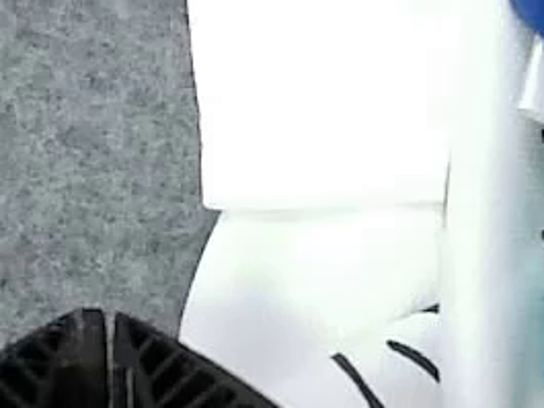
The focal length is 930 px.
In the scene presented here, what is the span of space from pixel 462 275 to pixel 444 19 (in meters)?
0.048

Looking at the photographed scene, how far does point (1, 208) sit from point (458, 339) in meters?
0.079

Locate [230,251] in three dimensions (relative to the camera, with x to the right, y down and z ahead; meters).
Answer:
(-0.007, 0.008, 0.159)

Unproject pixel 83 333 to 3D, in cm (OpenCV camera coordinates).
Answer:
(-2.5, 1.8, 12.5)

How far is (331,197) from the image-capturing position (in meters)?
0.162

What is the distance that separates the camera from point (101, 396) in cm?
12.0

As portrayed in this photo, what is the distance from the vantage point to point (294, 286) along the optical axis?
0.158 m

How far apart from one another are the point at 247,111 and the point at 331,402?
52 millimetres

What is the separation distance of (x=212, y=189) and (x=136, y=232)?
1.5 cm

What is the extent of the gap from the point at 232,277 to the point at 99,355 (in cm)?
4.1

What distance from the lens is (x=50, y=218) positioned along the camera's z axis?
6.32 inches

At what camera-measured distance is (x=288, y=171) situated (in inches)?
6.44

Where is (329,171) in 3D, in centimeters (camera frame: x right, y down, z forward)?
(1.0, -0.6, 16.4)

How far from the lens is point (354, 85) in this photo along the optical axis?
16.8 centimetres

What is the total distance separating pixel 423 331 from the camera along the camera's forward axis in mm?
152

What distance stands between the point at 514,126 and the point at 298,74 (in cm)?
4.0

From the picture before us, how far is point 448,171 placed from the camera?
0.153 meters

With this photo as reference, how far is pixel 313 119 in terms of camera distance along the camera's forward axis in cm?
16.6
